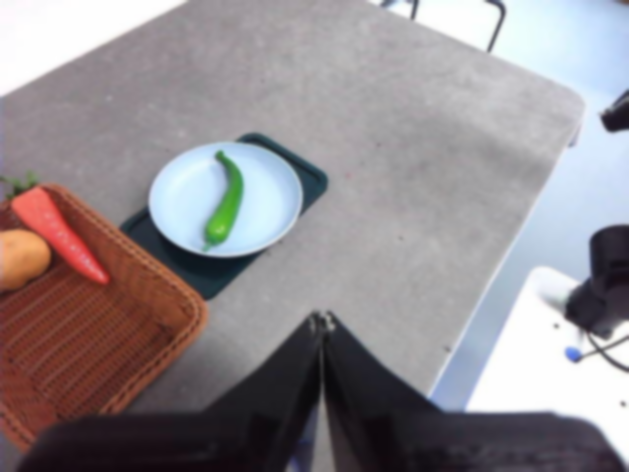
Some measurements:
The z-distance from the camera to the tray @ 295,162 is 67cm.
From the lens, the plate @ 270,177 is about 65cm away.
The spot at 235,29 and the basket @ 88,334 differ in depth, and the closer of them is the basket @ 88,334.
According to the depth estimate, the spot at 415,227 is 62cm from the camera.
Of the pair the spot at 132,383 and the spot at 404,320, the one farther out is the spot at 404,320.
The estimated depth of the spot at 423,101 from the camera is 79cm.
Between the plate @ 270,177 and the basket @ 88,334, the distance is 31cm.
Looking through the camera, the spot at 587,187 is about 165cm away.
